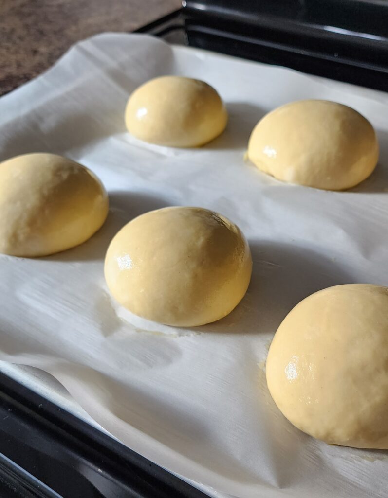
Check whether the width of the unbaked dough ball at (178,266) is under 40 millimetres.
Answer:
No.
camera to the unbaked dough ball at (178,266) distance pls
(Unit: mm) No need to be exact. Write numbers in words.
Answer:
Four hundred fifty-nine millimetres.
